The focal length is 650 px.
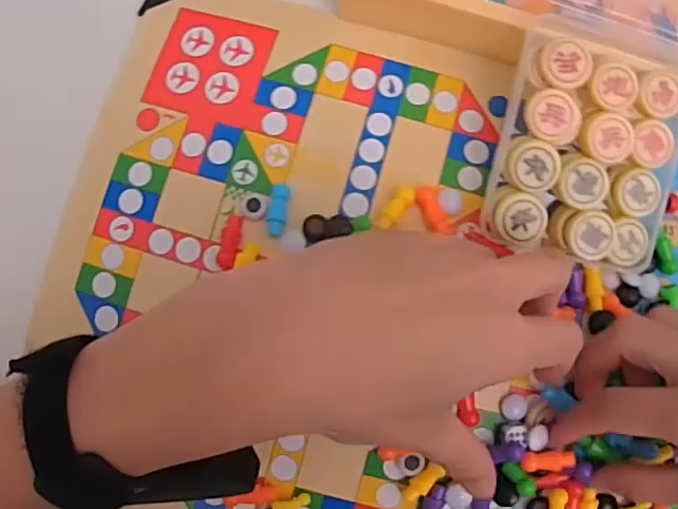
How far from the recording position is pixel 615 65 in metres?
0.277

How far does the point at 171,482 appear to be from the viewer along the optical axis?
0.728ft

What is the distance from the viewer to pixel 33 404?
201 millimetres

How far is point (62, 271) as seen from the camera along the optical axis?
308 mm

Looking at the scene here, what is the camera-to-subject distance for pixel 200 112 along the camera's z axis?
32.2 cm

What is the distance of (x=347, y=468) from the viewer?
29.6 cm

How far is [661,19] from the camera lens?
33.0 cm

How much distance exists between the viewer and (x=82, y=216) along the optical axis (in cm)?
31.2

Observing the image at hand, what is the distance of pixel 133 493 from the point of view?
0.696 feet
